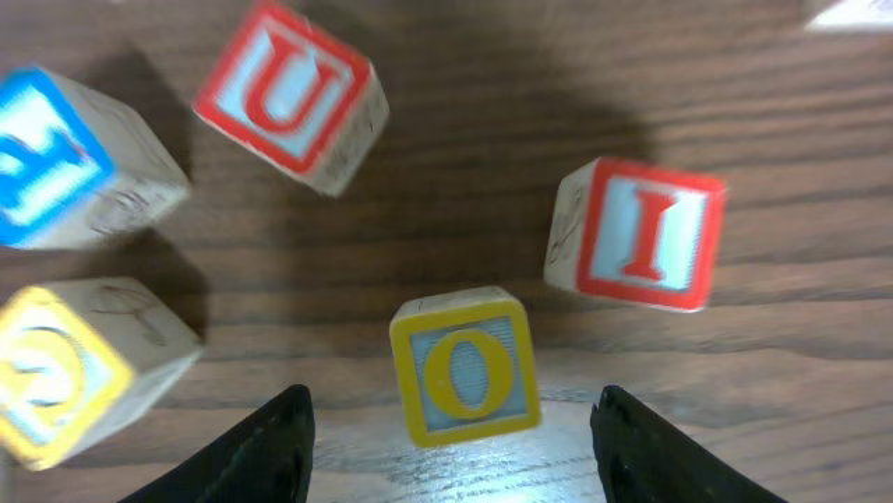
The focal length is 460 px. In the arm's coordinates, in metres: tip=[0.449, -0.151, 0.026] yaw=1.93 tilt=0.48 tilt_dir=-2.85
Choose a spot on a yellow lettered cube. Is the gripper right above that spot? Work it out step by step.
Yellow lettered cube: at (461, 333)
Where the gripper would land: (445, 408)
Error right in the image ~ 0.003 m
Error up in the image ~ 0.016 m
Image right, in the arm's axes = (cos(yaw), sin(yaw)) = (cos(1.93), sin(1.93)) = (-0.352, 0.936)
Image up, in the arm's axes = (-sin(yaw), cos(yaw)) = (-0.936, -0.352)
Move = error right * image right + error up * image up = 0.003 * (-0.352, 0.936) + 0.016 * (-0.936, -0.352) = (-0.016, -0.003) m
New position = tip + move = (0.449, -0.151) + (-0.016, -0.003) = (0.433, -0.154) m
Distance to move = sqrt((-0.016)**2 + (-0.003)**2) = 0.016 m
Lined up (within 0.02 m)? 0.016 < 0.02, so yes
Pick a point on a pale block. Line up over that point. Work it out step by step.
Pale block: at (289, 98)
Where the gripper would land: (445, 408)
Error right in the image ~ -0.035 m
Error up in the image ~ 0.066 m
Image right, in the arm's axes = (cos(yaw), sin(yaw)) = (cos(1.93), sin(1.93)) = (-0.352, 0.936)
Image up, in the arm's axes = (-sin(yaw), cos(yaw)) = (-0.936, -0.352)
Move = error right * image right + error up * image up = -0.035 * (-0.352, 0.936) + 0.066 * (-0.936, -0.352) = (-0.049, -0.056) m
New position = tip + move = (0.449, -0.151) + (-0.049, -0.056) = (0.400, -0.207) m
Distance to move = sqrt((-0.049)**2 + (-0.056)**2) = 0.074 m
Lined up before moving (within 0.02 m)? 0.074 >= 0.02, so no
